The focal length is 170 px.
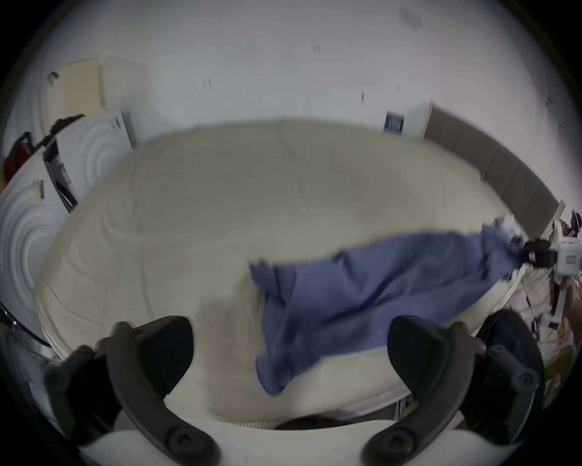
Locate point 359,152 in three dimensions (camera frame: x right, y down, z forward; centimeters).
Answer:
(21.0, -25.1, 46.9)

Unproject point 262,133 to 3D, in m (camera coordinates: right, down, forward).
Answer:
(-0.105, -0.364, 0.550)

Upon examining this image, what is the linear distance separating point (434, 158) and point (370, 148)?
42.5 centimetres

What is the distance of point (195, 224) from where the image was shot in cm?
24.7

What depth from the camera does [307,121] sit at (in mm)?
733

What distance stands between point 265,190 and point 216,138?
1.309 feet

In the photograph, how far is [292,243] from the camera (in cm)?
23.4

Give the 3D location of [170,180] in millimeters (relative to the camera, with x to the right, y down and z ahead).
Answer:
(-287, -127, 331)

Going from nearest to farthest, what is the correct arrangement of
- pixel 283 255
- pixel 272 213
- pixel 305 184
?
1. pixel 283 255
2. pixel 272 213
3. pixel 305 184

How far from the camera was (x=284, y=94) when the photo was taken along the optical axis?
31.97 inches

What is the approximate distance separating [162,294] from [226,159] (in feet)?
1.124

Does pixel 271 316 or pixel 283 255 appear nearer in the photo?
pixel 271 316

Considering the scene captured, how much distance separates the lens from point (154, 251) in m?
0.209

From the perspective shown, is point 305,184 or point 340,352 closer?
point 340,352

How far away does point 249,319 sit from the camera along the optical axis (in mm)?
170

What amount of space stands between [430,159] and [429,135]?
80.5cm

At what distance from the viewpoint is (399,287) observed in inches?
6.73

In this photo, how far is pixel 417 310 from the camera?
153mm

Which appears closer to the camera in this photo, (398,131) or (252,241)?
(252,241)

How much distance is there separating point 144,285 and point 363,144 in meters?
0.704

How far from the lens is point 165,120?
786 mm

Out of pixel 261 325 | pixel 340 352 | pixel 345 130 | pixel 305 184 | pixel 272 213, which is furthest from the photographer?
pixel 345 130

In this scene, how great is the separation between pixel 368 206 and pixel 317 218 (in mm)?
105
